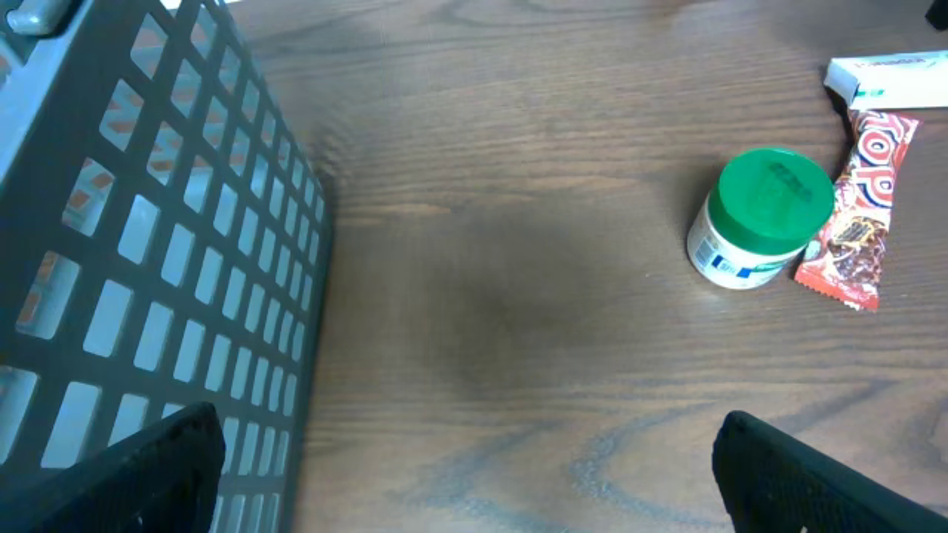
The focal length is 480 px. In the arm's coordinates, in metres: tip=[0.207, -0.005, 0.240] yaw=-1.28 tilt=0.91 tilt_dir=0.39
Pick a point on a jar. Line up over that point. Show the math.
Jar: pixel (765, 213)
Going straight down, the gripper lands at: (526, 480)
Gap right in the image ≈ 0.151 m
Gap up in the image ≈ 0.143 m
Image right, in the arm's axes = (cos(yaw), sin(yaw)) = (cos(-1.28), sin(-1.28)) = (0.287, -0.958)
Image up, in the arm's axes = (-sin(yaw), cos(yaw)) = (0.958, 0.287)
Move = gap right × image right + gap up × image up = 0.151 × (0.287, -0.958) + 0.143 × (0.958, 0.287) = (0.180, -0.104) m
Goal = tip + move = (0.207, -0.005) + (0.180, -0.104) = (0.387, -0.109) m
Distance to move = √(0.180² + (-0.104)²) = 0.208 m
Already lined up (within 0.02 m)? 0.208 ≥ 0.02, so no
